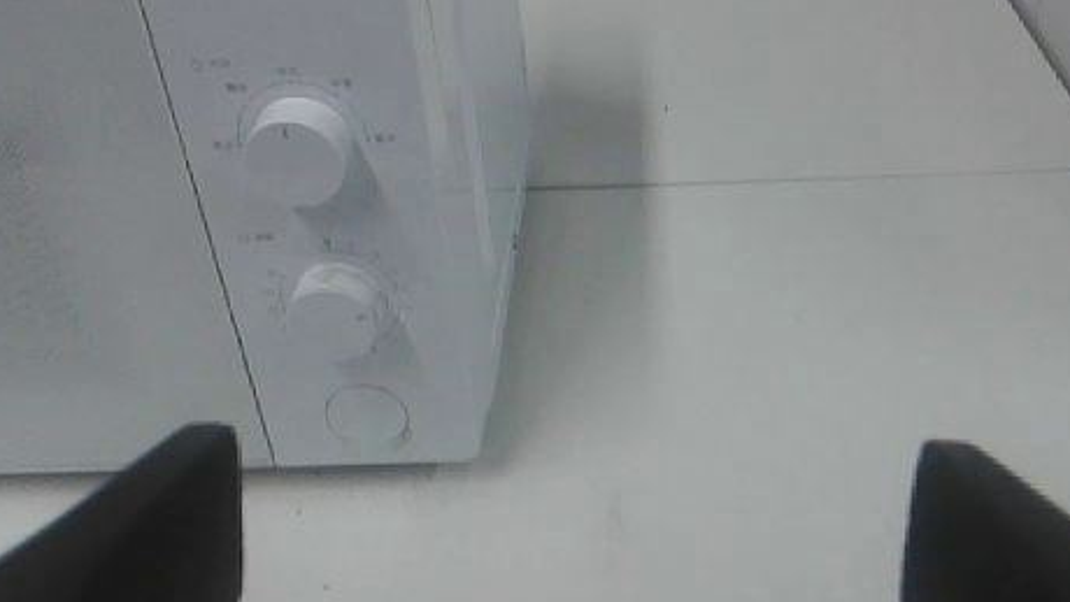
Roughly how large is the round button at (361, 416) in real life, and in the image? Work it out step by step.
Real span ≈ 3.5 cm
Edge pixels: (326, 416), (408, 416)
Span in the image = 408 − 326 = 82 px
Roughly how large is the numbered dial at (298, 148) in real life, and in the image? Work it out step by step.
Real span ≈ 3.9 cm
Edge pixels: (275, 196), (323, 100)
Span in the image = √((323 − 275)² + (196 − 100)²) = 107 px
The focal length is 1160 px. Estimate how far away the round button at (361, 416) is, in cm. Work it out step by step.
Depth = focal length × real span / span in the image = 1160 × 3.5 / 82 = 49.5 cm
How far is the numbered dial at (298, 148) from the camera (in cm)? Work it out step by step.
Depth = focal length × real span / span in the image = 1160 × 3.9 / 107 = 42.3 cm
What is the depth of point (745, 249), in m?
0.646
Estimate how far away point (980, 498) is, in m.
0.106
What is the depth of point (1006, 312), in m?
0.594
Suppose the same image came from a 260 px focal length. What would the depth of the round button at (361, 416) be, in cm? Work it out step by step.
Depth = focal length × real span / span in the image = 260 × 3.5 / 82 = 11.1 cm
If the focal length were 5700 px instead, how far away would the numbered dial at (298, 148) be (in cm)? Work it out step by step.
Depth = focal length × real span / span in the image = 5700 × 3.9 / 107 = 207.8 cm
